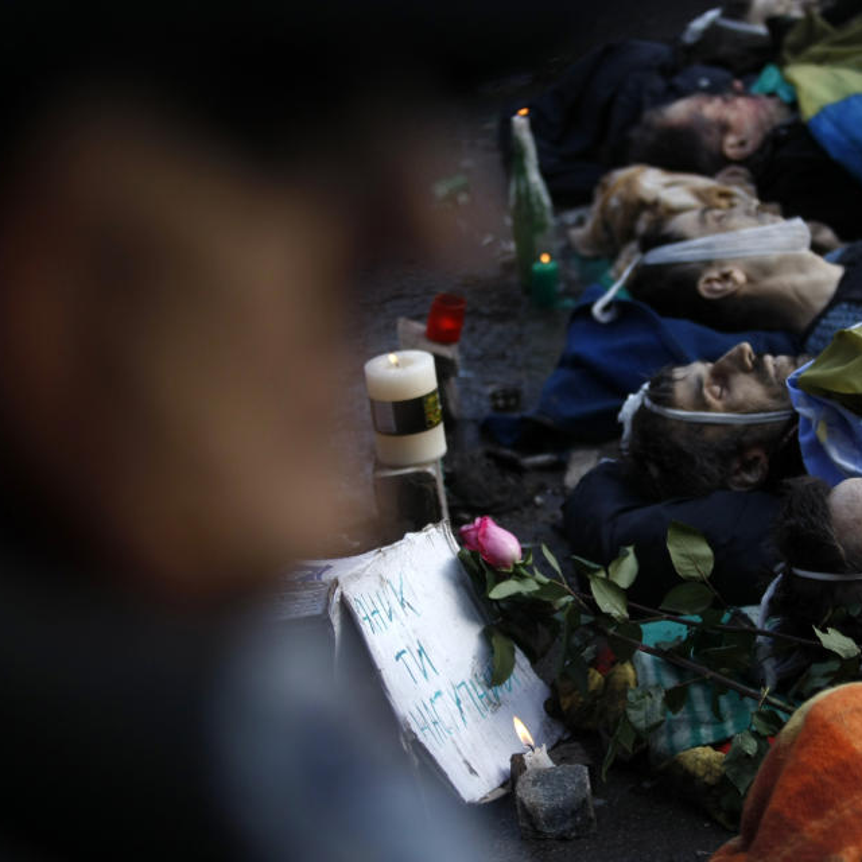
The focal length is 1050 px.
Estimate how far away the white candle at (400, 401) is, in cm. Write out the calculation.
Edges: (397, 350), (413, 467)
Real size ≈ 33.2 cm
Apparent size = √((413 − 397)² + (467 − 350)²) = 118 px
Distance = focal length × real size / apparent size = 1050 × 33.2 / 118 = 295.4 cm
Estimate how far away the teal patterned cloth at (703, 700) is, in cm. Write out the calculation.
Edges: (667, 620), (695, 748)
Real size ≈ 29.5 cm
Apparent size = √((695 − 667)² + (748 − 620)²) = 131 px
Distance = focal length × real size / apparent size = 1050 × 29.5 / 131 = 236.5 cm
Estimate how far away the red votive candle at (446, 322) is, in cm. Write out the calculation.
Edges: (445, 292), (445, 346)
Real size ≈ 19.7 cm
Apparent size = 346 − 292 = 54 px
Distance = focal length × real size / apparent size = 1050 × 19.7 / 54 = 383.1 cm
